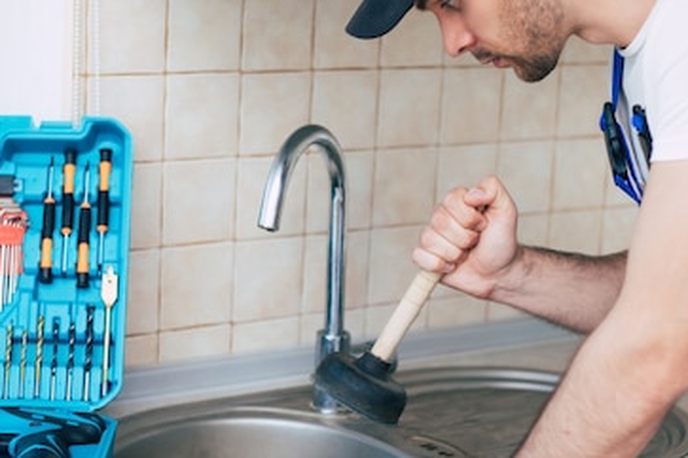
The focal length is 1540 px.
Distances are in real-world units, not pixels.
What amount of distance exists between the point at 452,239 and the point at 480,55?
0.27 meters

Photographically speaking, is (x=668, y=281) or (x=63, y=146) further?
(x=63, y=146)

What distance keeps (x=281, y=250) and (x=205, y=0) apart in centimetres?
37

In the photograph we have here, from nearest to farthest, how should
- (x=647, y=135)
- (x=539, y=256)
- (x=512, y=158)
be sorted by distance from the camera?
(x=647, y=135) < (x=539, y=256) < (x=512, y=158)

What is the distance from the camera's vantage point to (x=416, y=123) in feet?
7.38

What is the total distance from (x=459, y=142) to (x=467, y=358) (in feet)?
1.08

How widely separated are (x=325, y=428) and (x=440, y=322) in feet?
1.30

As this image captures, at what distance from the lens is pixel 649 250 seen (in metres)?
1.30

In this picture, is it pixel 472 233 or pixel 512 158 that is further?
pixel 512 158

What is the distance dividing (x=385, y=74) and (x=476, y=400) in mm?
483

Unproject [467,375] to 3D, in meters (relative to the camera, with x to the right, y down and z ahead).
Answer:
(0.18, 0.22, 2.25)

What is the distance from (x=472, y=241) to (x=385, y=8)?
375 mm

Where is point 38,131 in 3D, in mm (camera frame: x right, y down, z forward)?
(-363, -116, 1834)

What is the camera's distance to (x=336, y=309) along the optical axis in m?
2.05

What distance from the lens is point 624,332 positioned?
1.34m

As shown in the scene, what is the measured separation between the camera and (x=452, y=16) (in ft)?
4.98

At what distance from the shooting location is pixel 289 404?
82.1 inches

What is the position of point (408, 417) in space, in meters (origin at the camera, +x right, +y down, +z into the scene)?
(0.09, 0.26, 2.09)

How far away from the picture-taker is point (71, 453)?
167 centimetres

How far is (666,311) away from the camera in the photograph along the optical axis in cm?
131

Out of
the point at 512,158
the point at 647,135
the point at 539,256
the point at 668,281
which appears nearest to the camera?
the point at 668,281

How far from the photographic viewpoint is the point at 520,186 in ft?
7.85

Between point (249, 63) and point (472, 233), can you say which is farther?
point (249, 63)
